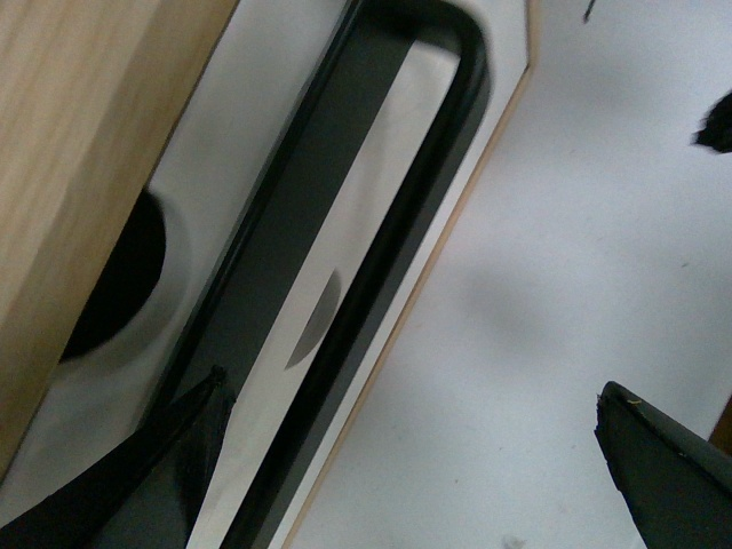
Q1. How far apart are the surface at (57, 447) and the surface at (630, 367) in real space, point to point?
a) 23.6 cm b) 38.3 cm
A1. a

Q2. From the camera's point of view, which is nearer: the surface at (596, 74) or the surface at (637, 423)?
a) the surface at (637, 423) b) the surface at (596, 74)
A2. a

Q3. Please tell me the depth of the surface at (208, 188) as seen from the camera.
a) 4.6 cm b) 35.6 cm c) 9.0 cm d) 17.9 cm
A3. c

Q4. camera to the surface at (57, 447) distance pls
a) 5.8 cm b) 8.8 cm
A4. b

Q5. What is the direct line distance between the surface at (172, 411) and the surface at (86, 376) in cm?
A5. 2.0 cm.

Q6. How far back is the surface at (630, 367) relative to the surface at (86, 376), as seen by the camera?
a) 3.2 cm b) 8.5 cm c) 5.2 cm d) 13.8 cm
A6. d

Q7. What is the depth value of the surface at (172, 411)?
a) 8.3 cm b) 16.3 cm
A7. a

